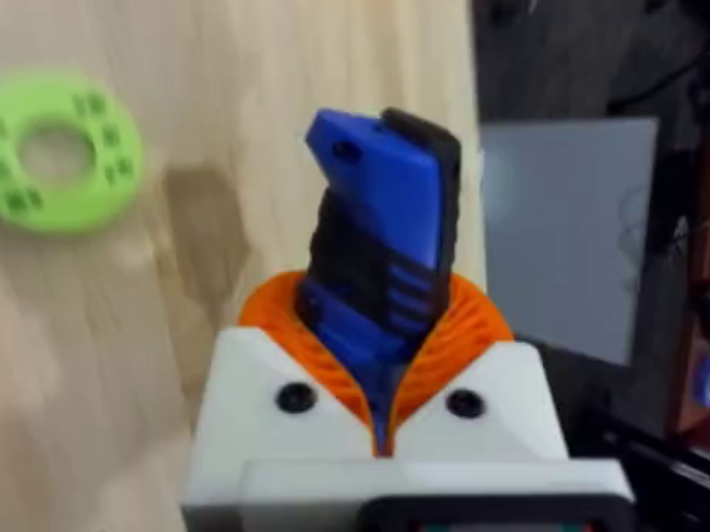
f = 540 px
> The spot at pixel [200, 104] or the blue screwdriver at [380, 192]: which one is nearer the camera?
the blue screwdriver at [380, 192]
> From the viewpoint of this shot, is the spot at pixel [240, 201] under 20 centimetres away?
no
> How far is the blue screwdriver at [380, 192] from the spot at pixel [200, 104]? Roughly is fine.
24 centimetres
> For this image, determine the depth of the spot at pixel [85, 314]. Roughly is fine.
34 centimetres
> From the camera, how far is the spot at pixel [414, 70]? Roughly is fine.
46 centimetres
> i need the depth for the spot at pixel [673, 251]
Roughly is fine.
129 centimetres
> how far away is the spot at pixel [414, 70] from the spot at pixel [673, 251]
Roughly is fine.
111 centimetres
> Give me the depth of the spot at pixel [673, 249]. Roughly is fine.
128 centimetres
